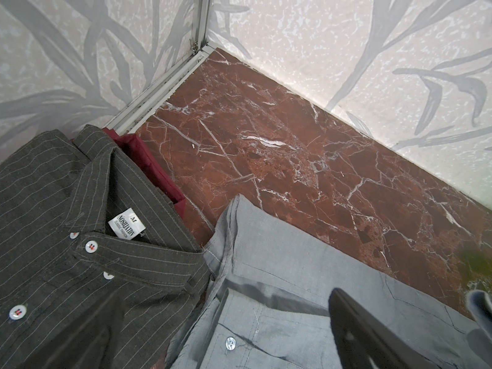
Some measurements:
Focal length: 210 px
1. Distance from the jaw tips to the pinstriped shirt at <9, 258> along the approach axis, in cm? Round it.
9
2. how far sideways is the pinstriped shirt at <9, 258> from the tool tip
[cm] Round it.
21 to the left
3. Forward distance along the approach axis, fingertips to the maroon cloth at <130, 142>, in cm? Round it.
25
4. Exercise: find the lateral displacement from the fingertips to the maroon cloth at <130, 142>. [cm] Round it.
14 to the left
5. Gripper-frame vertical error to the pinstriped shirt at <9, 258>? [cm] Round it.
6 down
